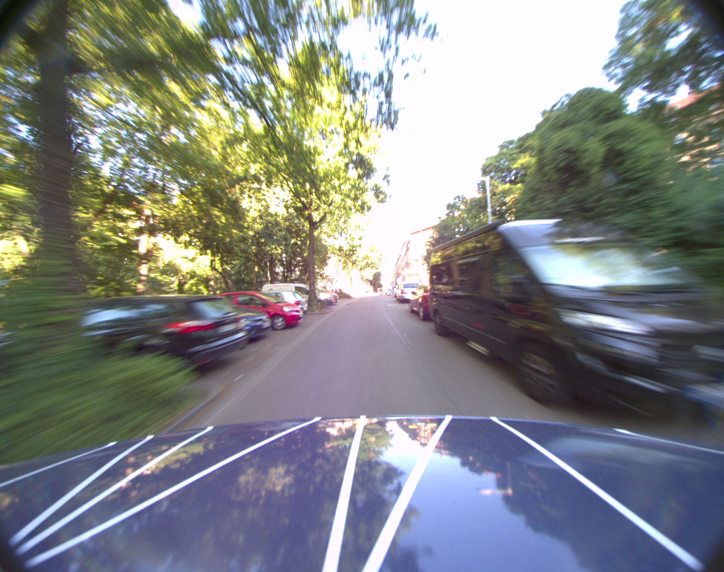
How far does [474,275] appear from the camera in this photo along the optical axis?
196 inches

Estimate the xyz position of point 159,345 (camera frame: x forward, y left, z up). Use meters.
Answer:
(3.93, 3.16, -0.88)

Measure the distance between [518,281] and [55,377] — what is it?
548cm

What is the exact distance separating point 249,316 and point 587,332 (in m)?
7.53

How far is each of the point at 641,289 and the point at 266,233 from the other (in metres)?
24.3

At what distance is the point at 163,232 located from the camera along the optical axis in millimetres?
16465

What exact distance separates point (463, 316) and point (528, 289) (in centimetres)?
208

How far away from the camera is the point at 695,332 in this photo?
2.35m

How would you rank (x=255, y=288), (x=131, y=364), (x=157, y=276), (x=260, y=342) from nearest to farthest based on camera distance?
(x=131, y=364) → (x=260, y=342) → (x=157, y=276) → (x=255, y=288)

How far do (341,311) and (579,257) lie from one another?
1305 centimetres

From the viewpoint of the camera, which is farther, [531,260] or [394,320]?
[394,320]

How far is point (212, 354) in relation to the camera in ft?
14.1

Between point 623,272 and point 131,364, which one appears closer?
point 623,272

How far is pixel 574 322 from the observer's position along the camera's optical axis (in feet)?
8.85

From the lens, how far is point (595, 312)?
8.96ft

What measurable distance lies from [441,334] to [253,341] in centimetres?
506

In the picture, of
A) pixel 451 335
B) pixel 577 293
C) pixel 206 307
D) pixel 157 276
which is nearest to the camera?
pixel 577 293

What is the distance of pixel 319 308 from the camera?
49.2 ft

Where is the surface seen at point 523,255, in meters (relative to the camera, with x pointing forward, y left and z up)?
(3.50, -2.20, 0.46)

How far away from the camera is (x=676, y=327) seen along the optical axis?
2.39 metres

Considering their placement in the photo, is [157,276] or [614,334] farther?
[157,276]

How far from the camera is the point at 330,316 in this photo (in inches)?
544

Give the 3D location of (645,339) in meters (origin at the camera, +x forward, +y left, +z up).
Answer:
(2.34, -2.60, -0.47)
